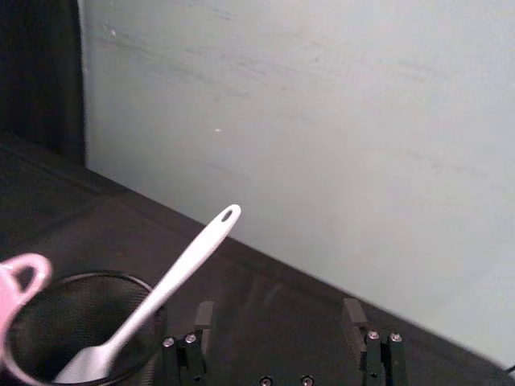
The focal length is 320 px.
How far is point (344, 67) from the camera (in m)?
0.608
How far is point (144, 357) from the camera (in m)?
0.184
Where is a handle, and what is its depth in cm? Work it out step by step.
Location: (208, 240)
Opposite edges: (111, 347), (238, 206)
Size in pixels = sqrt((238 - 111)^2 + (347 - 206)^2) = 190 px
Real size ≈ 12.7 cm
Distance = focal length * real size / size in pixels = 320 * 12.7 / 190 = 21.4 cm
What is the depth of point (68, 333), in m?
0.232
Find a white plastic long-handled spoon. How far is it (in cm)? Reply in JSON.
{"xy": [92, 363], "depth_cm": 20.4}
